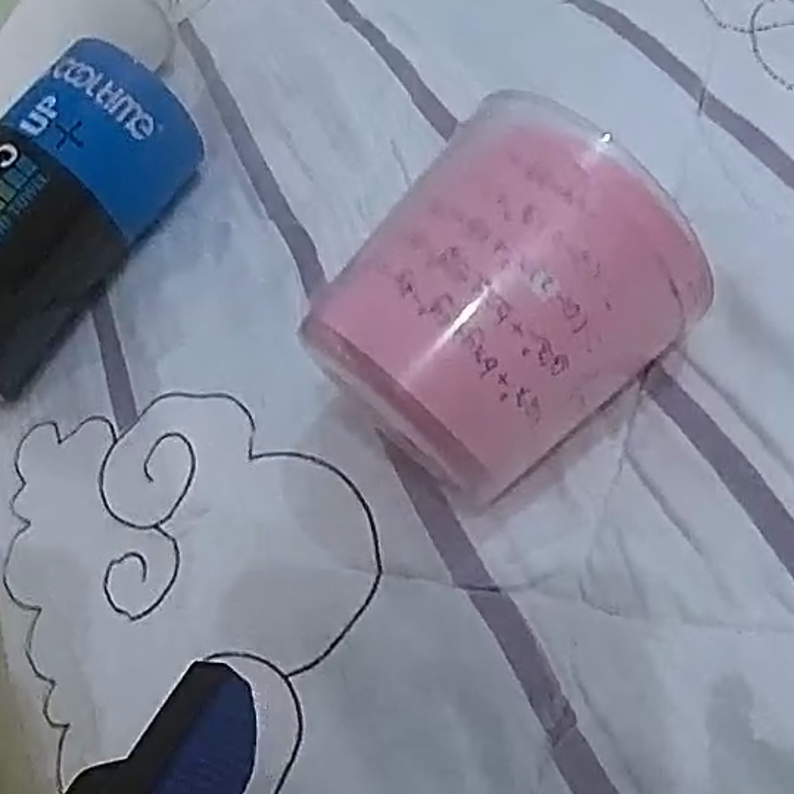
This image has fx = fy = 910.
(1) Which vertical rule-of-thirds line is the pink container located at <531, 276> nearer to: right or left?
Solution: Right
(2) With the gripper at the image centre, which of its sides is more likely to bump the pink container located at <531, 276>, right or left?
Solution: Right
